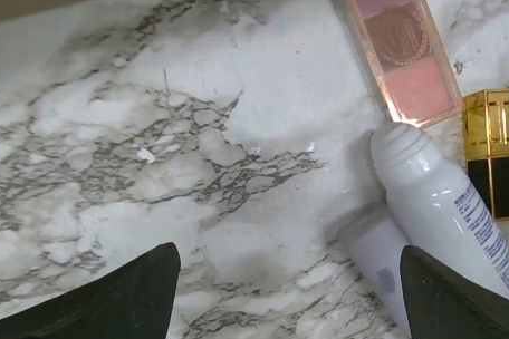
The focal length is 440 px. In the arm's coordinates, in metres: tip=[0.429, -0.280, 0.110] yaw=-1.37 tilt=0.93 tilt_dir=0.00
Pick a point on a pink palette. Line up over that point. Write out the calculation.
Pink palette: at (390, 19)
Spot straight below the gripper: (252, 240)
Error right in the image ≈ 0.073 m
Error up in the image ≈ 0.122 m
Image right, in the arm's axes = (cos(yaw), sin(yaw)) = (cos(-1.37), sin(-1.37)) = (0.199, -0.980)
Image up, in the arm's axes = (-sin(yaw), cos(yaw)) = (0.980, 0.199)
Move = error right * image right + error up * image up = 0.073 * (0.199, -0.980) + 0.122 * (0.980, 0.199) = (0.134, -0.047) m
New position = tip + move = (0.429, -0.280) + (0.134, -0.047) = (0.563, -0.327) m
Distance to move = sqrt(0.134^2 + (-0.047)^2) = 0.142 m
Lined up to begin with (within 0.02 m)? 0.142 >= 0.02, so no
